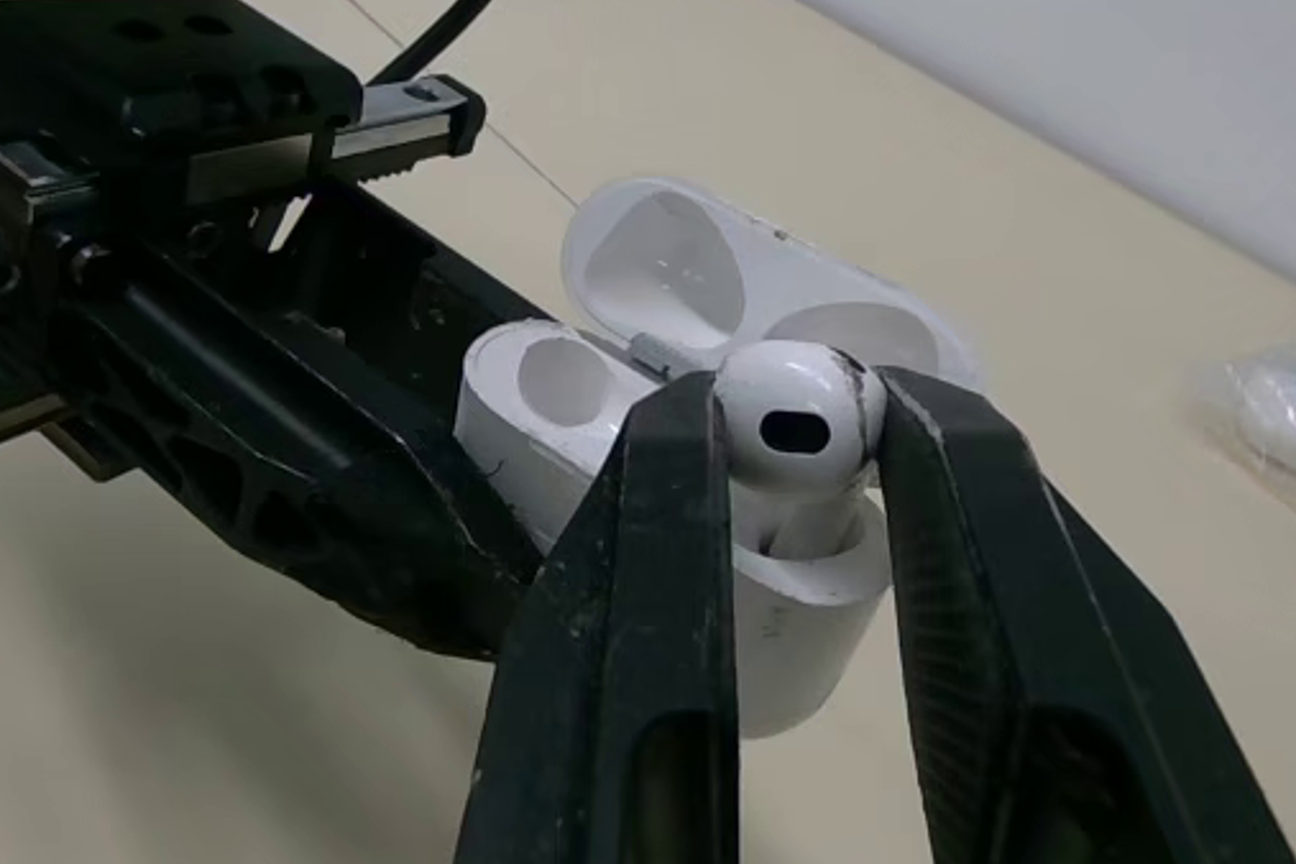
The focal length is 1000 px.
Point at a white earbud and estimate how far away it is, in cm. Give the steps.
Location: (801, 402)
Endpoints: (800, 343), (800, 558)
Span in pixels = 558 - 343 = 215 px
True span ≈ 2.2 cm
Depth = focal length * true span / span in pixels = 1000 * 2.2 / 215 = 10.2 cm
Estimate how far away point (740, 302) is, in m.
0.13
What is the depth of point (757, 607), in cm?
9.5
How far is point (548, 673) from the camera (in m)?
0.06
